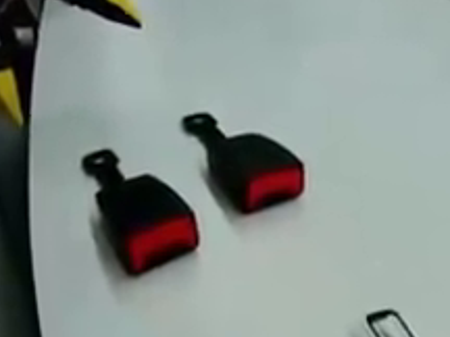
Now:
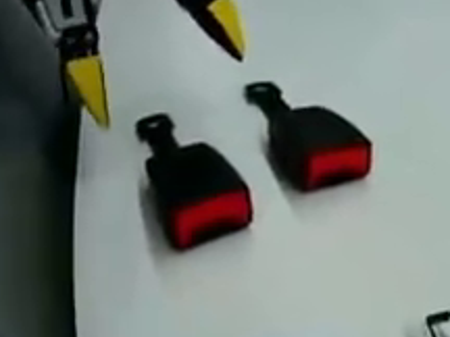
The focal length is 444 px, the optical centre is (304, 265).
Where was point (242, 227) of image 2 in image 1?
[190, 250]
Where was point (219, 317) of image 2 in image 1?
[177, 332]
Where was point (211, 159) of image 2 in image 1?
[156, 188]
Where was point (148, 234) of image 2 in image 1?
[103, 262]
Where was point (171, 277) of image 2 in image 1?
[129, 300]
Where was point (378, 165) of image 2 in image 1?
[311, 184]
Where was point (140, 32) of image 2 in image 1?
[80, 71]
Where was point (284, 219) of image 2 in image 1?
[228, 240]
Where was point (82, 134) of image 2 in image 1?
[31, 172]
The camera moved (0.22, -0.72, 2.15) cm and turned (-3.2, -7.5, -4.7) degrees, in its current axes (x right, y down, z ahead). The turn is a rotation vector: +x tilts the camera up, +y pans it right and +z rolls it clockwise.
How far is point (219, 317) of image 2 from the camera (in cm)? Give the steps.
In image 1: (177, 332)
Lens distortion: too large to triangulate
Estimated depth ≈ 21.9 cm
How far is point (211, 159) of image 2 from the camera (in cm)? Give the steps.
In image 1: (156, 188)
Lens distortion: too large to triangulate
Estimated depth ≈ 26.1 cm
